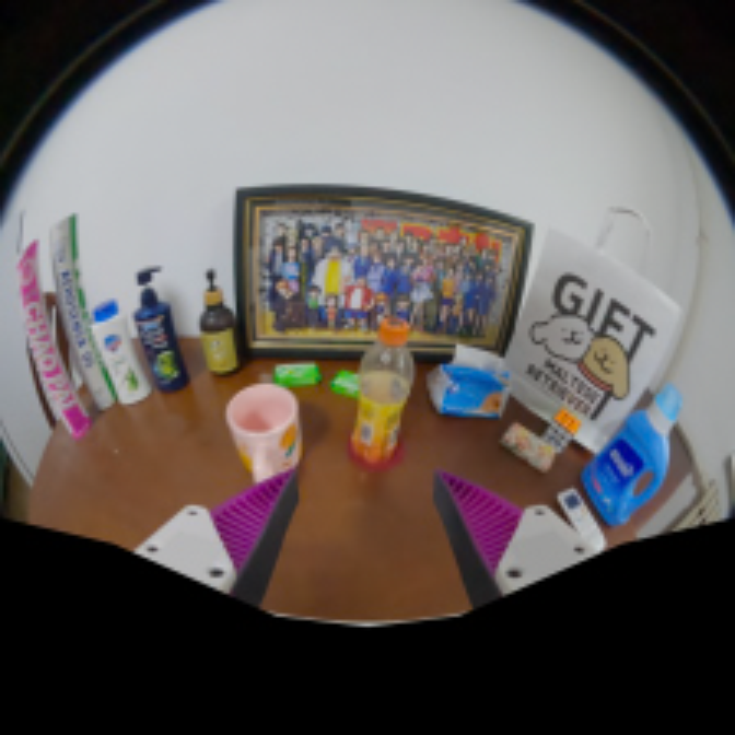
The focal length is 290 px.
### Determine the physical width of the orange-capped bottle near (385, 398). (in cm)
5.2 cm

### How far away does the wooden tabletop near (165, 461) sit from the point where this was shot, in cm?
34.4 cm

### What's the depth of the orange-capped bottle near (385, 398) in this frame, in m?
0.322 m

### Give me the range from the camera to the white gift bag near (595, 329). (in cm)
38.3 cm

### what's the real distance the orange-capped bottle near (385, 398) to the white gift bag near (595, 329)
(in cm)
39.9 cm

